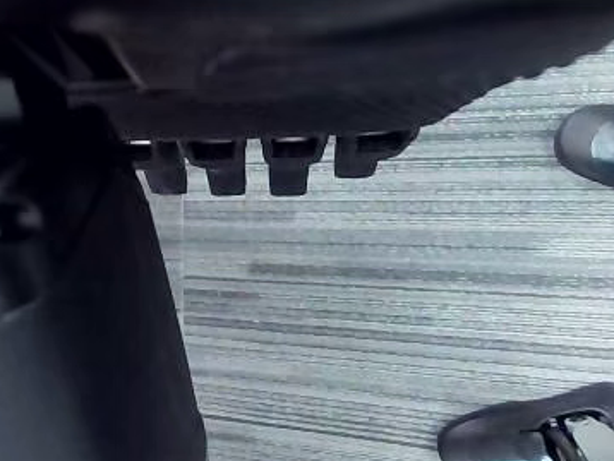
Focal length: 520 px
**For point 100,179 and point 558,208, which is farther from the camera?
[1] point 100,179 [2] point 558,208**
2

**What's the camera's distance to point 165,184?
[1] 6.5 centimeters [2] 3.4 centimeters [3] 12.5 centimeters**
3

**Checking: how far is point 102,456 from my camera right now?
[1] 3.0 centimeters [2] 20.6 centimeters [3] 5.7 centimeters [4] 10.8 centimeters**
3

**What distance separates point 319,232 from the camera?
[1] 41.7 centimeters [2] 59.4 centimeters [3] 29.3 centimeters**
2

